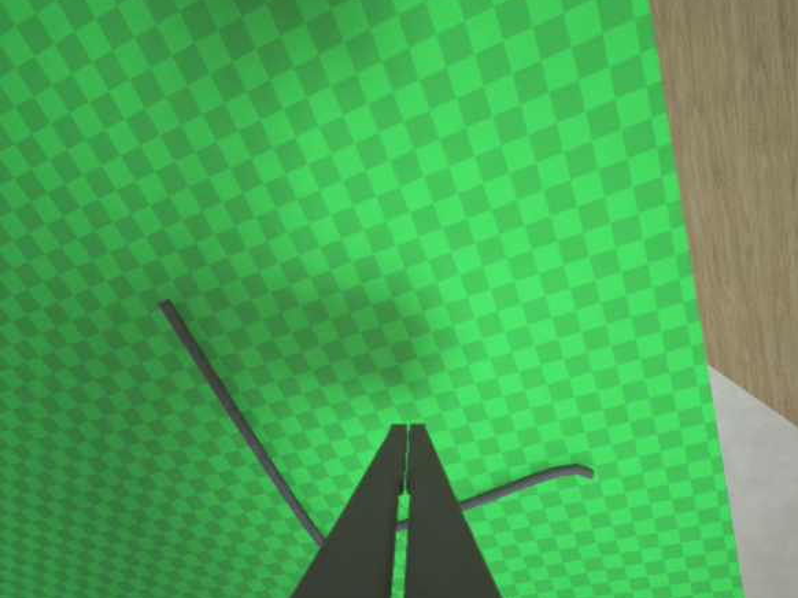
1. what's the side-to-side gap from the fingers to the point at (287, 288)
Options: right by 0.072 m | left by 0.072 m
left by 0.072 m
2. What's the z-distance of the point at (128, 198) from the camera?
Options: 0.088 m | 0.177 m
0.177 m
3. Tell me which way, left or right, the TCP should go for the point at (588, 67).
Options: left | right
right
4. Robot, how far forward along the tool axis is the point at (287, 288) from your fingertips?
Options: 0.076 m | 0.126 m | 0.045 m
0.076 m
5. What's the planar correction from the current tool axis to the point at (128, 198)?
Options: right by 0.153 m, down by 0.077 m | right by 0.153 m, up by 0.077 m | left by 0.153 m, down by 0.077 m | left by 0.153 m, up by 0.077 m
left by 0.153 m, up by 0.077 m
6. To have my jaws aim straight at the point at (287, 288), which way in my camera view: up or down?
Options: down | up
up
